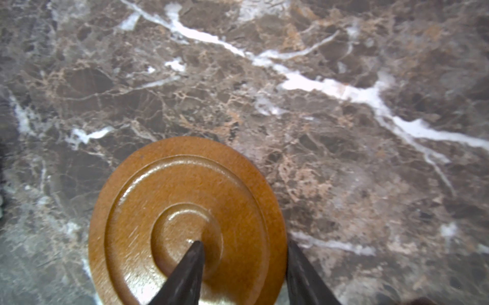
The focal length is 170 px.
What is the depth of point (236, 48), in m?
0.105
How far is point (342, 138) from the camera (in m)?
0.099
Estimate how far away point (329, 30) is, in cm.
10.1
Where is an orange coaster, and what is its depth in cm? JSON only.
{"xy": [186, 192], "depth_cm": 9.3}
